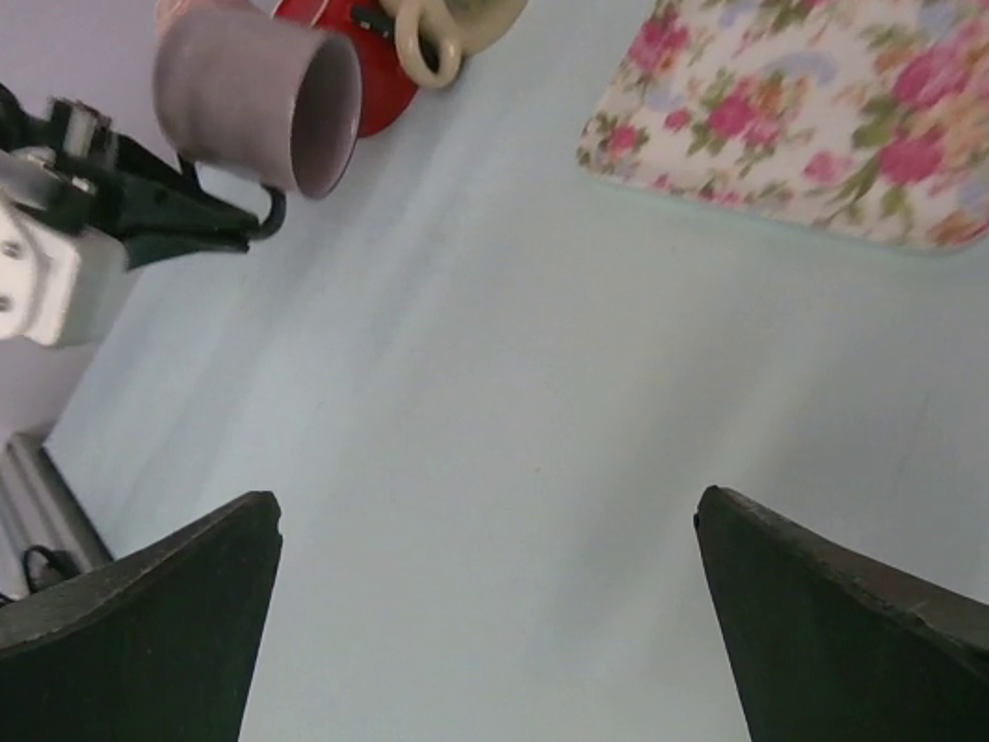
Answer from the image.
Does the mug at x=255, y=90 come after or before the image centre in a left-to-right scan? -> before
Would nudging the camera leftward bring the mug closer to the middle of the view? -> yes
